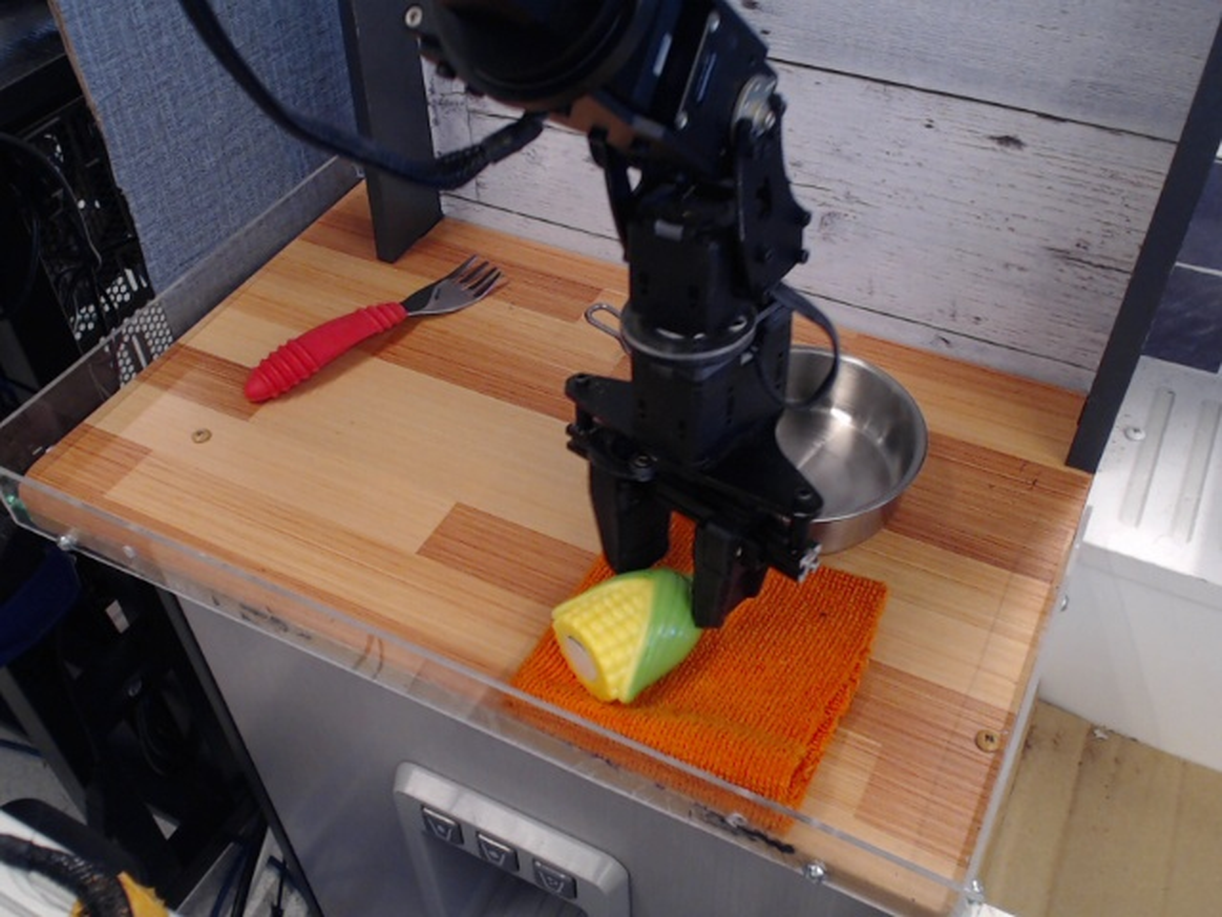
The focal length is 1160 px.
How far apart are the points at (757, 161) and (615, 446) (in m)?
0.122
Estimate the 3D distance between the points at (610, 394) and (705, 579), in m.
0.069
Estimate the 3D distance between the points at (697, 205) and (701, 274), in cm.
2.1
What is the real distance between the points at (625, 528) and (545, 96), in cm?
19.4
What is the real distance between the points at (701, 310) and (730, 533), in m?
0.072
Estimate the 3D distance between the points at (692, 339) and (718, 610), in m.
0.096
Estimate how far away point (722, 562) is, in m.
0.360
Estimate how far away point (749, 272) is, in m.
0.315
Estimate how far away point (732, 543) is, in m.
0.354
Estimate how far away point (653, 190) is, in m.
0.329
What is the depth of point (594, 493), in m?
0.394
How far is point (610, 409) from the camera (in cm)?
38.1
